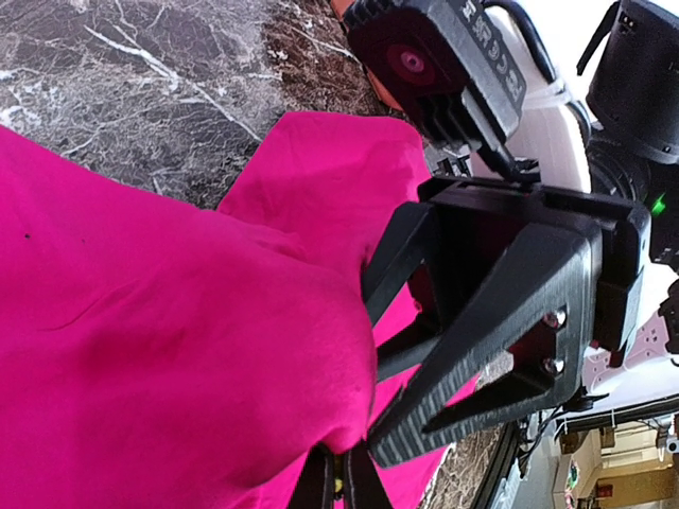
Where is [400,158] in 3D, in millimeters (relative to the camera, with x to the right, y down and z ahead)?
(79, -109, 394)

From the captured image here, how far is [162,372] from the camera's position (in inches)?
4.92

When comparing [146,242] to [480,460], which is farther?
[480,460]

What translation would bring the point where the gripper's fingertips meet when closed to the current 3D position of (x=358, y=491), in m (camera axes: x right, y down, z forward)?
(0.003, -0.006, -0.029)

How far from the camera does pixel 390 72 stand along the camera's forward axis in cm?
9.6

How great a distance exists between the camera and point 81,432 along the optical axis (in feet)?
0.370

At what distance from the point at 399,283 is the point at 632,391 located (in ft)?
2.823

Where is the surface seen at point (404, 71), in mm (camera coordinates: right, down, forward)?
(21, -52, 92)

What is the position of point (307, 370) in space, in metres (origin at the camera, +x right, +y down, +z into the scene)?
(-0.007, 0.032, 0.099)

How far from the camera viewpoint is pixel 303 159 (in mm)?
297

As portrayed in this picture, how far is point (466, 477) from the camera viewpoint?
341 mm

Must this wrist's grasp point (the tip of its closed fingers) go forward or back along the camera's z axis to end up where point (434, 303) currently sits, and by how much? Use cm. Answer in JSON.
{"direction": "forward", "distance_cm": 5.0}

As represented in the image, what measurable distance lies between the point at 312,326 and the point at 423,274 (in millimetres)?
53

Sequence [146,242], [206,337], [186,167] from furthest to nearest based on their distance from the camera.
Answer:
[186,167] > [146,242] > [206,337]

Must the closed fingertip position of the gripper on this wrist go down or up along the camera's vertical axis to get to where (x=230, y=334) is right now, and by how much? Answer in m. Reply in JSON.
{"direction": "up", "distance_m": 0.027}

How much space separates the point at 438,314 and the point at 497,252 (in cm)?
3.9

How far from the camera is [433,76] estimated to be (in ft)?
0.284

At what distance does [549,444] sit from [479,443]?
43.9cm

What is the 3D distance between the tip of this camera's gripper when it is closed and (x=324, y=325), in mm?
37

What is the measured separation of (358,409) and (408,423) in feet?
0.046

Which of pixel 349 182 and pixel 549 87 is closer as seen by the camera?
pixel 549 87

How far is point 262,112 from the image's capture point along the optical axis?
272mm

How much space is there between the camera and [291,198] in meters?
0.277

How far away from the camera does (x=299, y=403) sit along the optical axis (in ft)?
0.312

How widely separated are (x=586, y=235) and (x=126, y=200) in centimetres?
18.6

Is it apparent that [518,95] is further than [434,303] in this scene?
No

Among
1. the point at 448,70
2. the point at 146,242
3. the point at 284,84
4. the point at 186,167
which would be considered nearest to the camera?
the point at 448,70
